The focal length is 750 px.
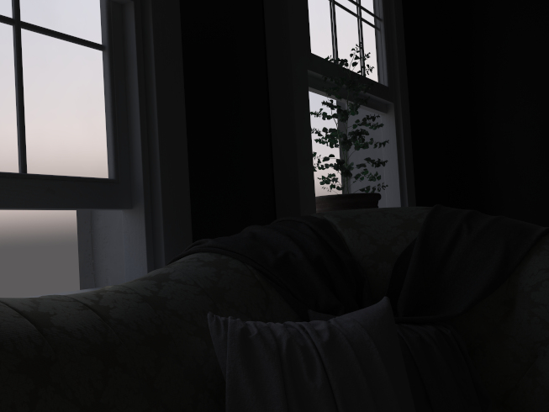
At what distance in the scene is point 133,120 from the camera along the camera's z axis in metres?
2.56

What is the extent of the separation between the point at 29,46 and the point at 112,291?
90 centimetres

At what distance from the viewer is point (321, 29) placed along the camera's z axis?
13.4 feet

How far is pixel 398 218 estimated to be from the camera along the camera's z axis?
96.3 inches

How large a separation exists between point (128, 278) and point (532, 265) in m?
1.32

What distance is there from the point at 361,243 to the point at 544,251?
1.83ft

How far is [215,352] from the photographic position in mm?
1780

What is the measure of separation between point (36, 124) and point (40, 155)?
0.09 m

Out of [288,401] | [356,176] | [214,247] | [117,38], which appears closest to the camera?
[288,401]

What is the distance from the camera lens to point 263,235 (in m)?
2.27

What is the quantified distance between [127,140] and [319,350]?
1.19m

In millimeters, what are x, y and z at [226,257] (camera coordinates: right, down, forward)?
(-136, 146, 2100)

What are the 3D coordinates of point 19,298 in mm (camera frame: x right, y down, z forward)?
(-521, 190, 1509)

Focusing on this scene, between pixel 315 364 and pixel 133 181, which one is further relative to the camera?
pixel 133 181

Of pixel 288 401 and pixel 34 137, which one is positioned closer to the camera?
pixel 288 401

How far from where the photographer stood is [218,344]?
168 centimetres

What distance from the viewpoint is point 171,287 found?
1.87 metres

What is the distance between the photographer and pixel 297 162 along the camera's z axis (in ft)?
11.7

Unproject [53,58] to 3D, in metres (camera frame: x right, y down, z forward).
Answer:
(-0.69, -0.46, 2.31)

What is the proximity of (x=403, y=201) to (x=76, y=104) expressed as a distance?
307cm

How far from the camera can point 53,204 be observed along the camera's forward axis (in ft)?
7.30

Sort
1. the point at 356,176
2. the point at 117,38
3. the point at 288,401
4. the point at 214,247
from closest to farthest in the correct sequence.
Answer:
the point at 288,401 → the point at 214,247 → the point at 117,38 → the point at 356,176

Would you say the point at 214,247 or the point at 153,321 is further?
the point at 214,247
